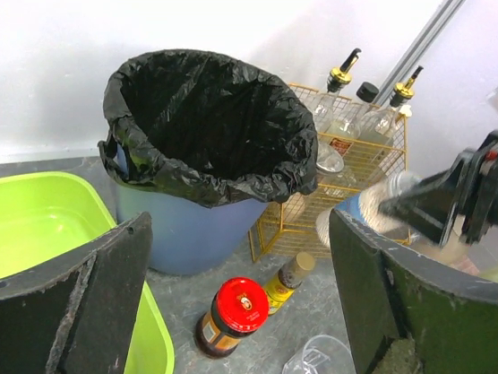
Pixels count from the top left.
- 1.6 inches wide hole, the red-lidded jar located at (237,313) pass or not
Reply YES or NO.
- NO
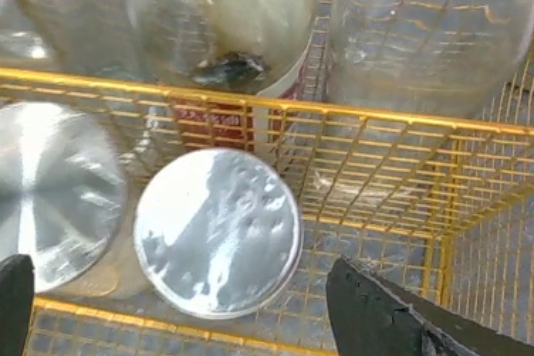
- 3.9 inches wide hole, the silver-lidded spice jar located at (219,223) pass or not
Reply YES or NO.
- YES
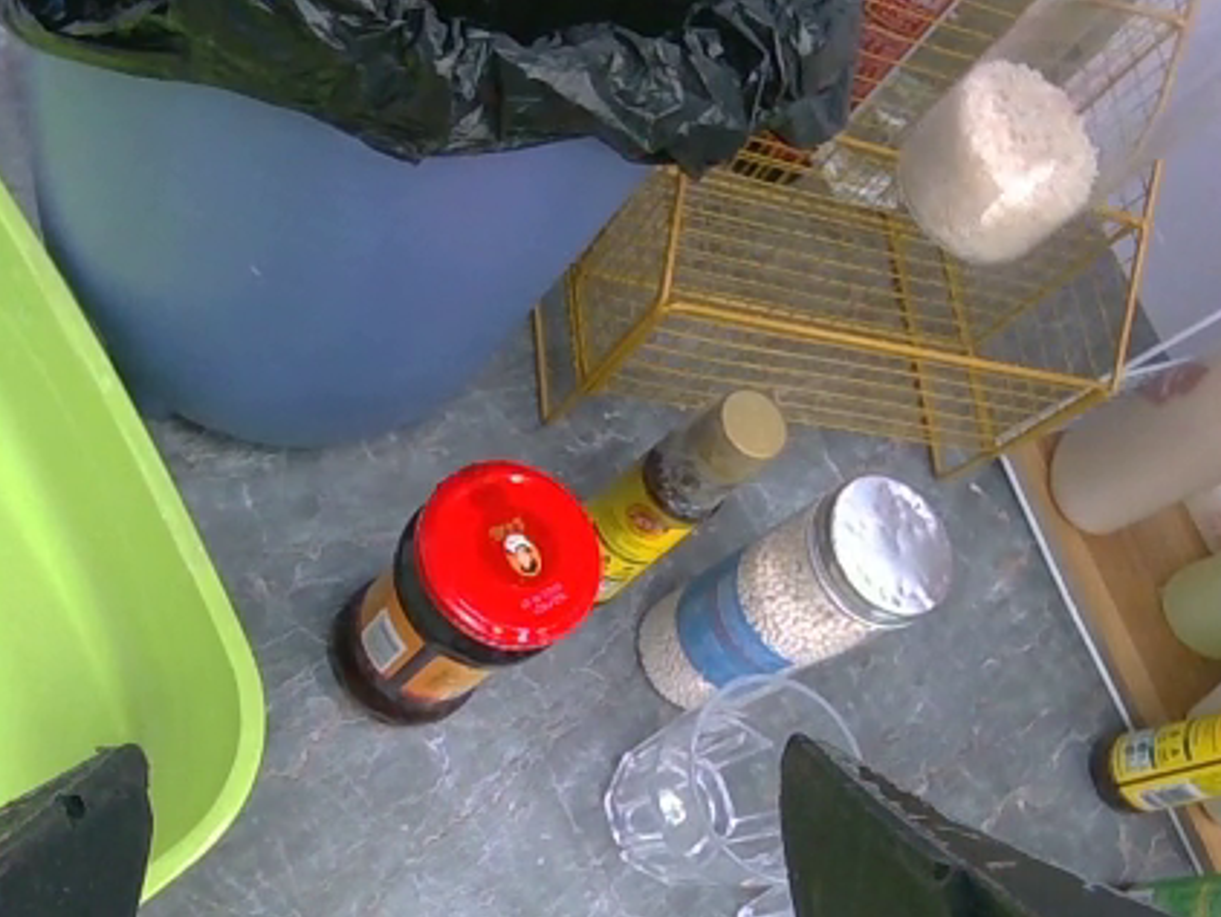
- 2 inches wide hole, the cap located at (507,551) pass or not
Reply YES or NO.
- NO
